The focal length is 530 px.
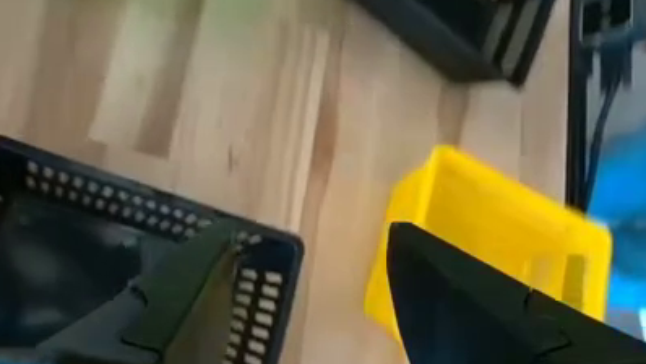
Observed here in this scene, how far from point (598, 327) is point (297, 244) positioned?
0.204 m

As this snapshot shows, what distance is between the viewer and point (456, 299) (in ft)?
0.259

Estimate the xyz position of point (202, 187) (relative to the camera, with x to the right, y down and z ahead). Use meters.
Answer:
(-0.070, 0.003, 0.300)

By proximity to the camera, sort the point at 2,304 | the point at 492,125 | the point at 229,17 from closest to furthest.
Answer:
the point at 2,304 < the point at 229,17 < the point at 492,125

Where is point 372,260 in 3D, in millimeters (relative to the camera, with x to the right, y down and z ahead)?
(31, 51, 350)

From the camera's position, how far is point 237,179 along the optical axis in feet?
1.022

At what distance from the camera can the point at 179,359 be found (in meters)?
0.061

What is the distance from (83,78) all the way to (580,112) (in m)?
0.397

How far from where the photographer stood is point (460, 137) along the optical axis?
0.400 meters

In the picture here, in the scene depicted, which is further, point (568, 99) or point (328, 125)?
point (568, 99)

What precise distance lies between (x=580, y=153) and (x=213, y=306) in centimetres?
44.4

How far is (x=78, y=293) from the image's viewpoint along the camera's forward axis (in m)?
0.262

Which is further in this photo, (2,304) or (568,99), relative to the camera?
(568,99)

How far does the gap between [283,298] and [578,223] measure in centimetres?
20.5

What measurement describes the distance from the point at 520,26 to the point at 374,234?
0.612 feet

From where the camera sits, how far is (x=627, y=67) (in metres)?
0.453

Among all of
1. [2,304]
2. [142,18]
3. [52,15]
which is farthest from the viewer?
[142,18]

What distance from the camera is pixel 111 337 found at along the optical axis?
59 millimetres

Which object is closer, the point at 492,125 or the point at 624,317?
the point at 492,125

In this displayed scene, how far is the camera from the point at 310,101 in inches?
13.45

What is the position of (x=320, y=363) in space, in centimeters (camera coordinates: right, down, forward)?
(-0.2, 10.9, 32.5)

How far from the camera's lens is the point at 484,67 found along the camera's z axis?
0.353m

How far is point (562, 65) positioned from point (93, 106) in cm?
38.6
